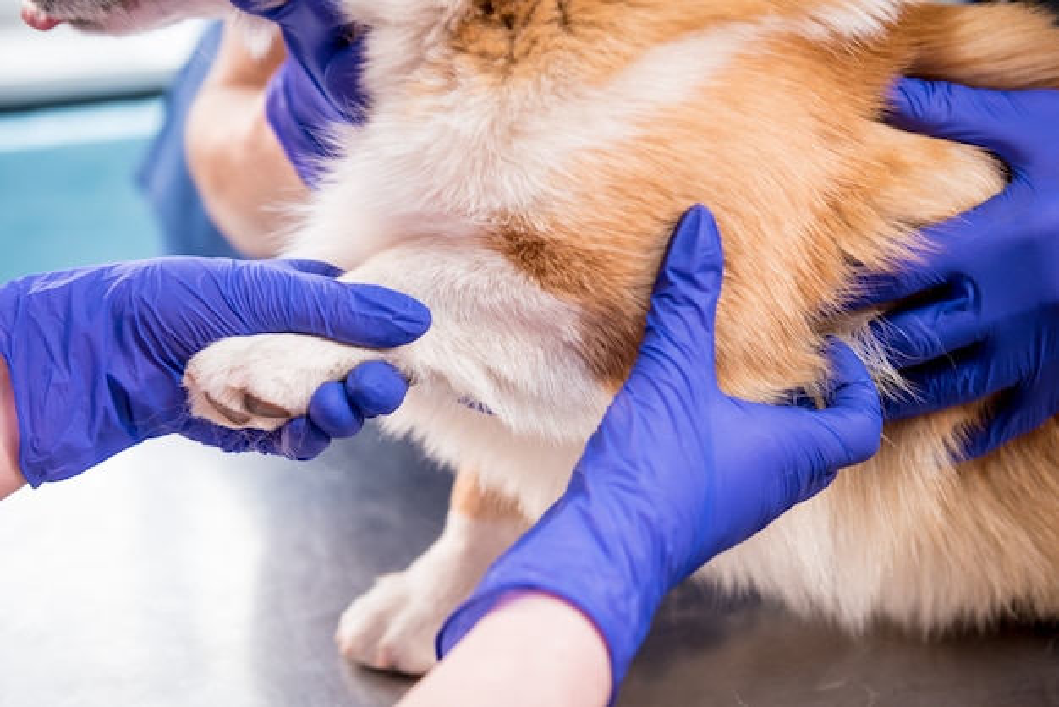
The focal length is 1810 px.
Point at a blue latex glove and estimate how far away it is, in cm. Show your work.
Pixel: (675, 467)
Endpoints: (442, 653), (834, 345)
Apparent size = √((834 − 442)² + (653 − 345)²) = 499 px
Physical size ≈ 17.0 cm
Distance = focal length × physical size / apparent size = 1810 × 17.0 / 499 = 61.7 cm
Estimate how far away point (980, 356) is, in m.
0.70
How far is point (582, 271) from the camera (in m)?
0.64
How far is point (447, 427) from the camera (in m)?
0.72
